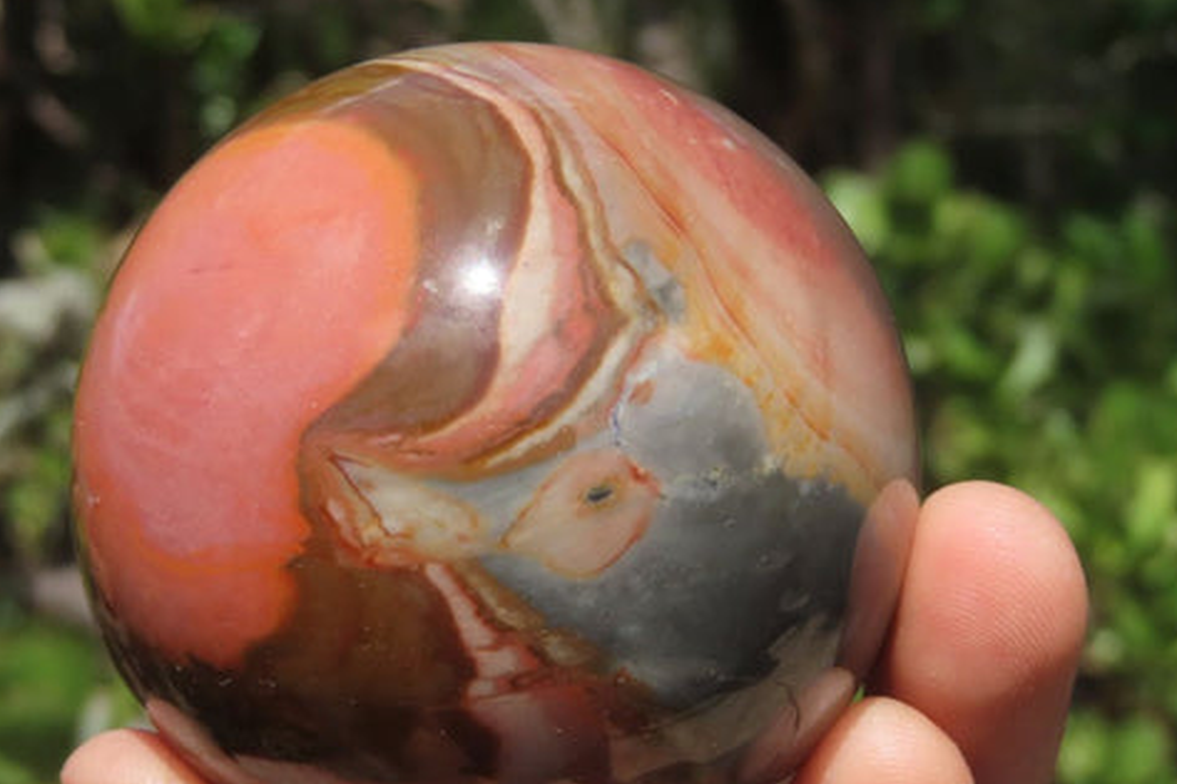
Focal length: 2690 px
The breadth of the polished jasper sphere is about 68 millimeters.
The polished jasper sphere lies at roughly 212 millimeters from the camera.
